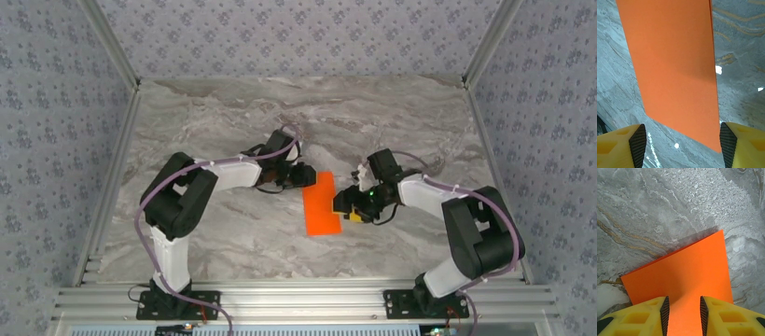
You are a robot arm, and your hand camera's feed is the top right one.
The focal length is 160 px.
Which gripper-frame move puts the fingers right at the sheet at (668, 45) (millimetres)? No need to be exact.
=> 10 left / 37 up / 47 forward
